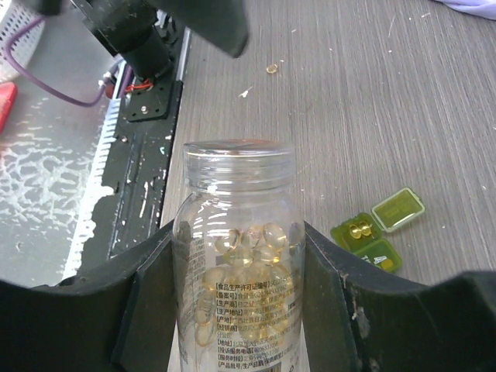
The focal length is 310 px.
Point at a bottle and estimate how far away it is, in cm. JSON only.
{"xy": [238, 230], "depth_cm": 9.5}
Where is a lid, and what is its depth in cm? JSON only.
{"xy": [225, 166], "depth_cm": 9.2}
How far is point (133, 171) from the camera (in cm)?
41.8
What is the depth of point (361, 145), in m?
0.335
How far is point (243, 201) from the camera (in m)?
0.095
